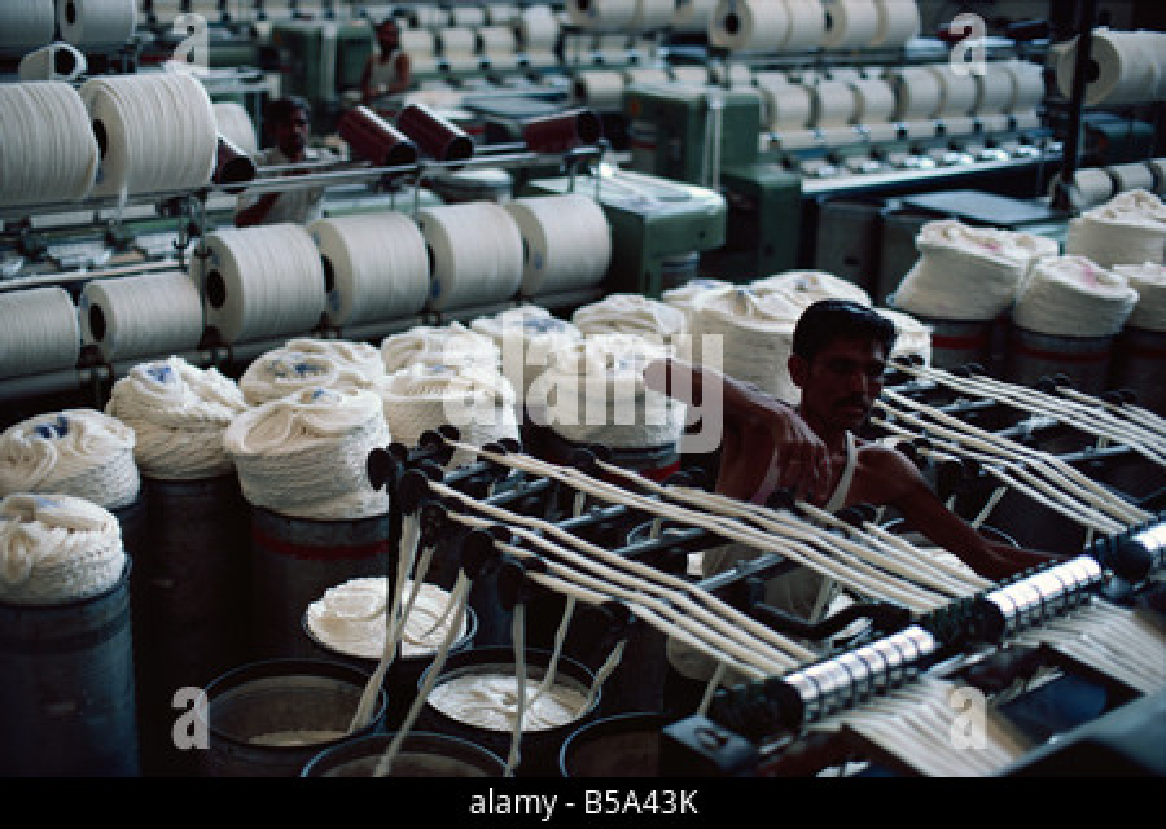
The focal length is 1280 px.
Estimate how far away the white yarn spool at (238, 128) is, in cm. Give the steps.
Opposite edges: (236, 102), (245, 153)
Actual size: about 27.7 cm
Size in pixels = sqrt((245 - 236)^2 + (153 - 102)^2) = 52 px
Distance = focal length * actual size / size in pixels = 1280 * 27.7 / 52 = 681.8 cm
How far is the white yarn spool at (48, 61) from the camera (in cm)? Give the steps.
Opposite edges: (18, 65), (88, 66)
Actual size: about 30.8 cm
Size in pixels = sqrt((88 - 18)^2 + (66 - 65)^2) = 70 px
Distance = focal length * actual size / size in pixels = 1280 * 30.8 / 70 = 563.2 cm
